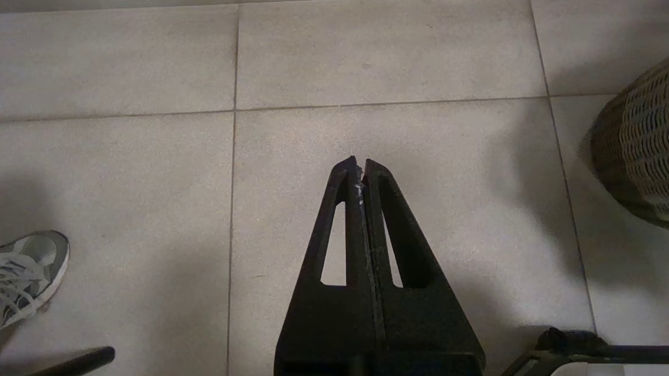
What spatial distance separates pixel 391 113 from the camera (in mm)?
720

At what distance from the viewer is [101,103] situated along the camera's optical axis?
2.391 ft

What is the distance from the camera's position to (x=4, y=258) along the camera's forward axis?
642 millimetres

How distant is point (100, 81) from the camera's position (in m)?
0.74

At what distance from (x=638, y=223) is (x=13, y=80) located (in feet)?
3.88

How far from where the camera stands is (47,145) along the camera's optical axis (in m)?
0.71

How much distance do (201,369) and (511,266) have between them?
54.0 centimetres

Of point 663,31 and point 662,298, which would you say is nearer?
point 662,298

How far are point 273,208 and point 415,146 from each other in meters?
0.28

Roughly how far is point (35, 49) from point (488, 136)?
89.7 cm

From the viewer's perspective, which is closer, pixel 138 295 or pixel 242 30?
pixel 138 295

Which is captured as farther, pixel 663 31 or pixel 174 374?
pixel 663 31

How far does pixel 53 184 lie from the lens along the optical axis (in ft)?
2.29

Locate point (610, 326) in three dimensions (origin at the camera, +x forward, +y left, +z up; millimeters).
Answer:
(632, -446, -224)

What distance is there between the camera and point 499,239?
0.67 meters

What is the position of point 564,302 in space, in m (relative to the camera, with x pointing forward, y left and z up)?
(0.641, -0.378, -0.188)

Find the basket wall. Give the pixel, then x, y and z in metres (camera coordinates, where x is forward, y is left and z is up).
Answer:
(655, 159), at (0.519, -0.425, 0.037)

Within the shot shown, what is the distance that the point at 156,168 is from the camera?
0.70 m
